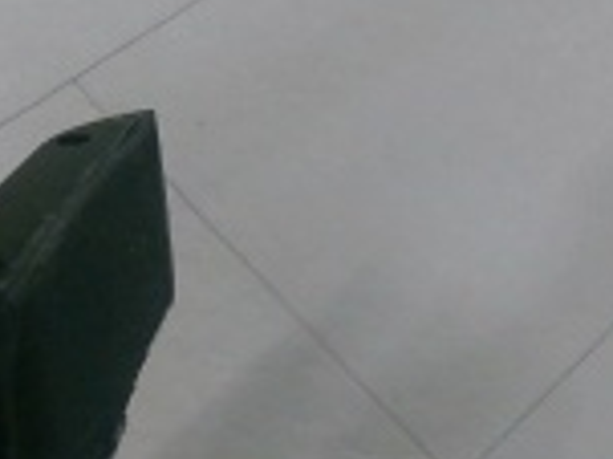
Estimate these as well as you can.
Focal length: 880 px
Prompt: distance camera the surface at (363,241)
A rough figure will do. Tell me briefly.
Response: About 14 cm.

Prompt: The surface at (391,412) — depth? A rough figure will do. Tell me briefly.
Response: Estimated at 13 cm.

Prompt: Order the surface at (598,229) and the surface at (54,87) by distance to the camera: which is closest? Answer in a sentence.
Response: The surface at (598,229) sits closer.

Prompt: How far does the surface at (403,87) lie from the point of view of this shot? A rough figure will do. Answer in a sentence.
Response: I'd estimate 15 cm.

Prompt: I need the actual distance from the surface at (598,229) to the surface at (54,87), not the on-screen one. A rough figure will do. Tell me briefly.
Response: About 9 cm, straight-line.

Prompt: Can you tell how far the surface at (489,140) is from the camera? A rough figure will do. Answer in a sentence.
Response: The surface at (489,140) sits about 15 cm away.

